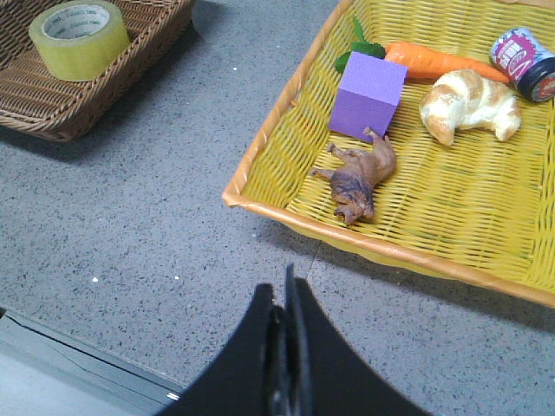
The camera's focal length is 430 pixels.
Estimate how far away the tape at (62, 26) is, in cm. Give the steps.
Real span ~ 10.6 cm
Edges: (43, 58), (121, 17)
Span in pixels = sqrt((121 - 43)**2 + (58 - 17)**2) = 88 px
Depth = focal length * real span / span in pixels = 430 * 10.6 / 88 = 51.8 cm
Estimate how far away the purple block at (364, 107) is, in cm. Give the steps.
Real span ~ 8.1 cm
Edges: (356, 137), (379, 59)
Span in pixels = sqrt((379 - 356)**2 + (137 - 59)**2) = 81 px
Depth = focal length * real span / span in pixels = 430 * 8.1 / 81 = 43.0 cm
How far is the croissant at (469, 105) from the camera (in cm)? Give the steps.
Real span ~ 9.4 cm
Edges: (420, 110), (516, 102)
Span in pixels = sqrt((516 - 420)**2 + (110 - 102)**2) = 96 px
Depth = focal length * real span / span in pixels = 430 * 9.4 / 96 = 42.1 cm
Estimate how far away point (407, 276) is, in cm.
37.1
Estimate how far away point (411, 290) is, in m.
0.363
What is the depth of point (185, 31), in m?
0.619
